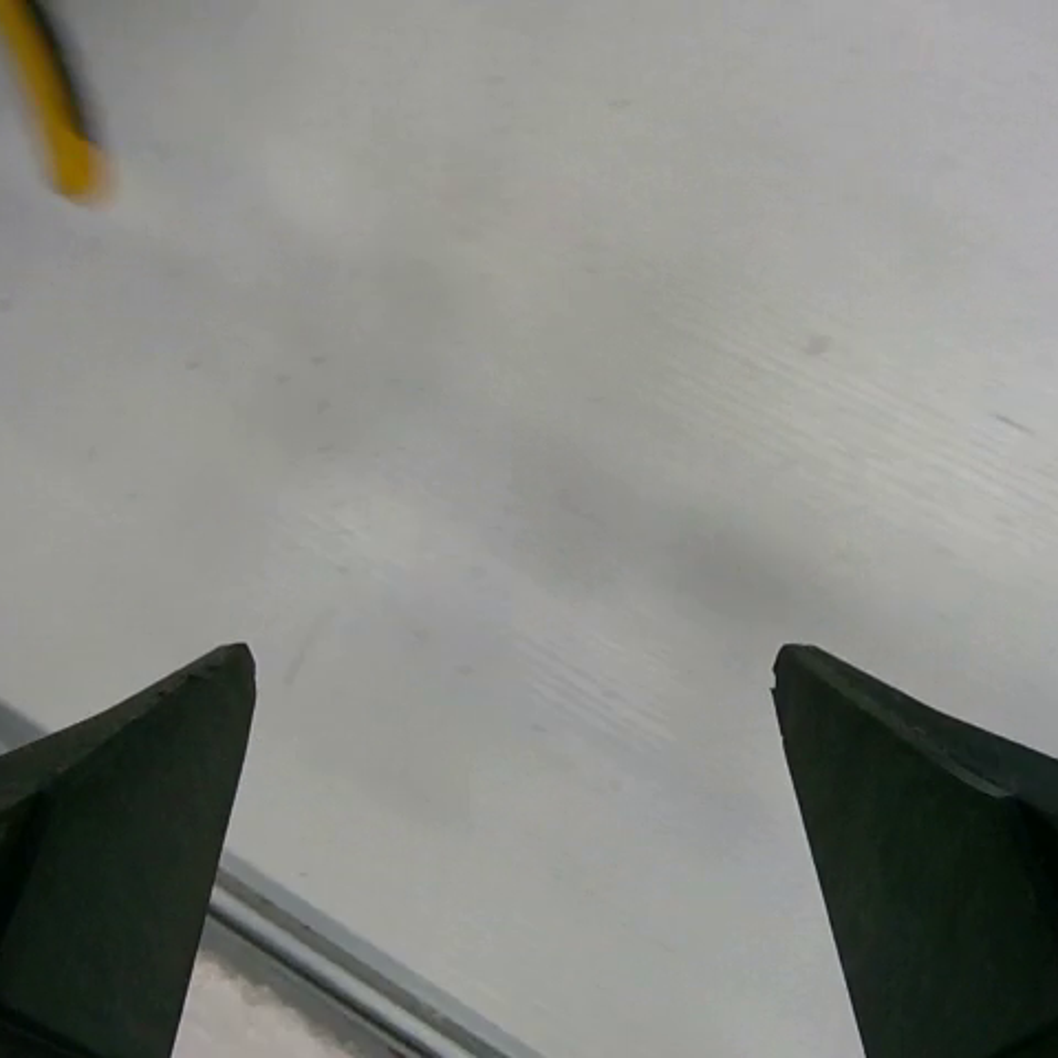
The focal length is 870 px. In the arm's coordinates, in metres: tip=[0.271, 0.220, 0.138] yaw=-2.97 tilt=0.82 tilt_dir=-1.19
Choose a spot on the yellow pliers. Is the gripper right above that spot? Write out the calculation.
Yellow pliers: at (38, 49)
Where the gripper would land: (608, 582)
Offset right in the image: about -0.214 m
Offset up in the image: about 0.199 m
Image right, in the arm's axes = (cos(yaw), sin(yaw)) = (cos(-2.97), sin(-2.97)) = (-0.985, -0.171)
Image up, in the arm's axes = (-sin(yaw), cos(yaw)) = (0.171, -0.985)
Move = offset right * image right + offset up * image up = -0.214 * (-0.985, -0.171) + 0.199 * (0.171, -0.985) = (0.245, -0.159) m
Target = tip + move = (0.271, 0.220) + (0.245, -0.159) = (0.516, 0.061) m
Length of the move = sqrt(0.245^2 + (-0.159)^2) = 0.292 m
Lined up (within 0.02 m)? 0.292 >= 0.02, so no
